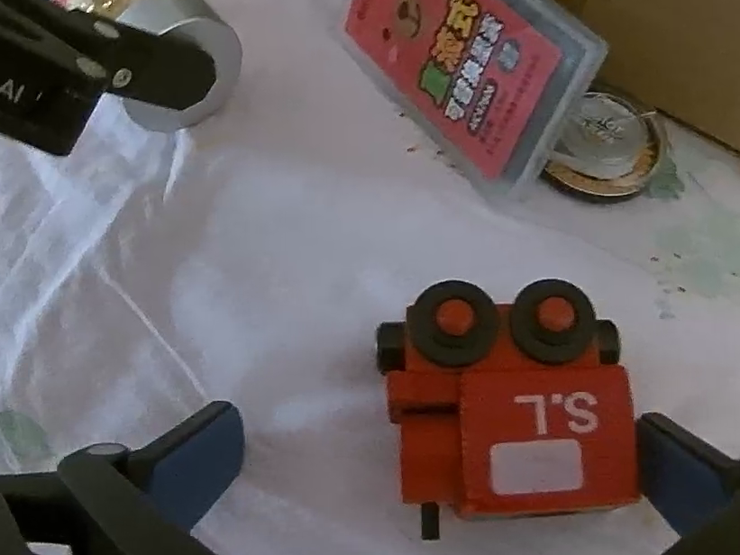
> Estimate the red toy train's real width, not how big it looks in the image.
roughly 4.6 cm
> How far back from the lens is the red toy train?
roughly 12.2 cm
